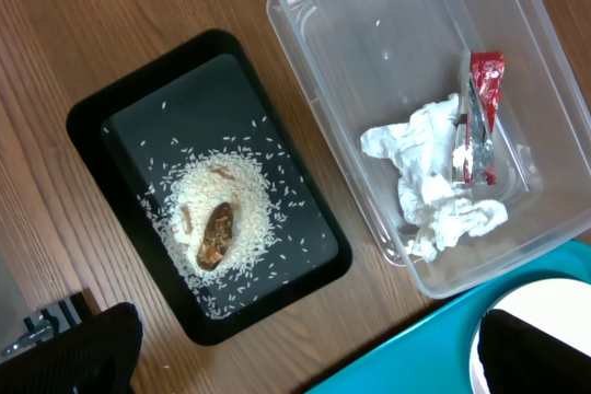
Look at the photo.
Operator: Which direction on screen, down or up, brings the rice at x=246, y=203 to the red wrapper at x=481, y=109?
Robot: Up.
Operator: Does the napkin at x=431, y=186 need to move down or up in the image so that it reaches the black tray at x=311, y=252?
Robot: Down.
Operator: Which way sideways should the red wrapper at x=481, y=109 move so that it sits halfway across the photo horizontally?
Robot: Left.
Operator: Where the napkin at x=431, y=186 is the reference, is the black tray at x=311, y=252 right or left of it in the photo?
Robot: Left.
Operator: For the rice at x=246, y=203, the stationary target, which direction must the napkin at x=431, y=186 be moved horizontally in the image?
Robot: Left.
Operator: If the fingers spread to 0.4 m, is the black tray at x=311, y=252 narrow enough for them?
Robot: Yep.
